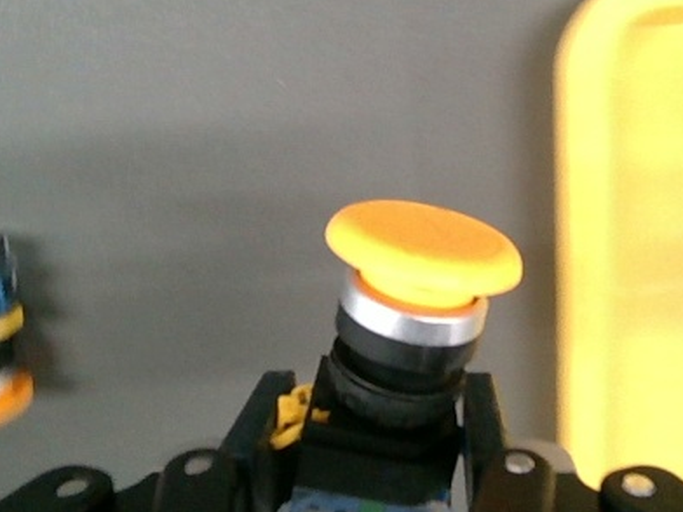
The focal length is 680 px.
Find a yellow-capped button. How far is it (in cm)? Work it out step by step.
Position in the image: (427, 256)
Edge pixels: (326, 234), (520, 278)
Apparent size = √((520 − 326)² + (278 − 234)²) = 199 px
True size ≈ 4.0 cm
Depth = focal length × true size / apparent size = 680 × 4.0 / 199 = 13.7 cm
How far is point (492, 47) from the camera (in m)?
0.27
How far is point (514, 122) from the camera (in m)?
0.28
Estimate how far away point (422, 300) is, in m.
0.13
